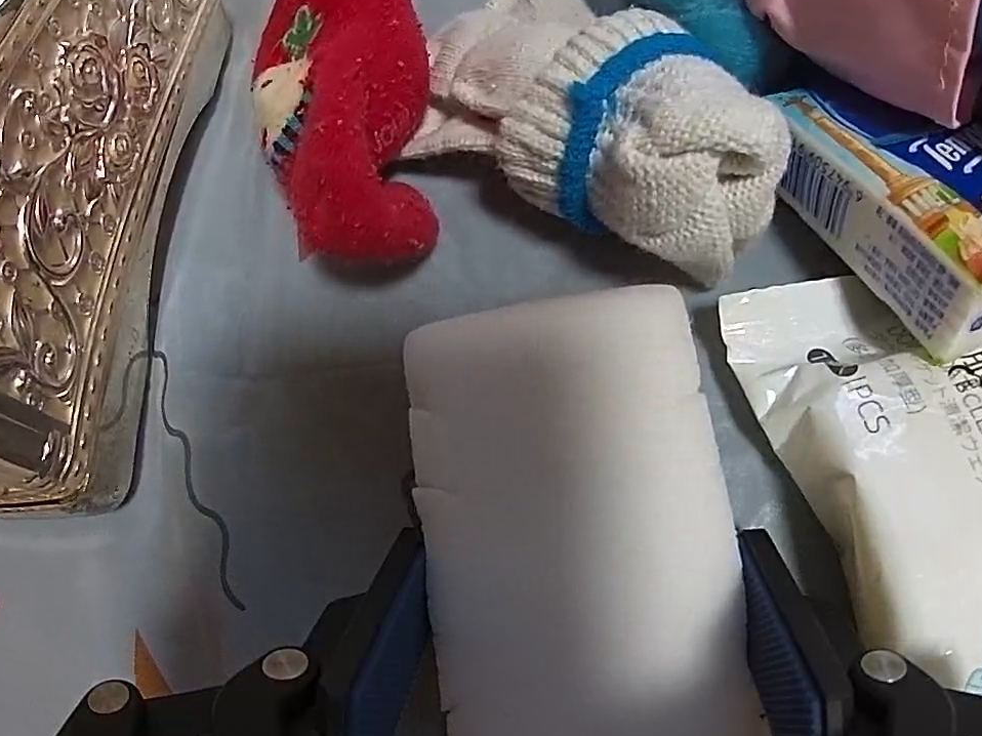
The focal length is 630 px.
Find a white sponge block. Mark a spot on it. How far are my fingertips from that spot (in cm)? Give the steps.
Where the fingertips would meet: pixel (586, 547), depth ≈ 12.9 cm
White sponge block: pixel (581, 543), depth ≈ 10.4 cm
Forward = object depth - fingertip depth = 10.4 - 12.9 = -2.5 cm
Right of the fingertips ≈ -0.1 cm
Down from the fingertips ≈ -0.8 cm
Distance = √(forward² + right² + down²) = √((-2.5)² + (-0.1)² + (-0.8)²) = 2.6 cm
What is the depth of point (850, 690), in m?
0.07
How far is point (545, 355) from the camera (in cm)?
11.4
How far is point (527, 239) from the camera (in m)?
0.15
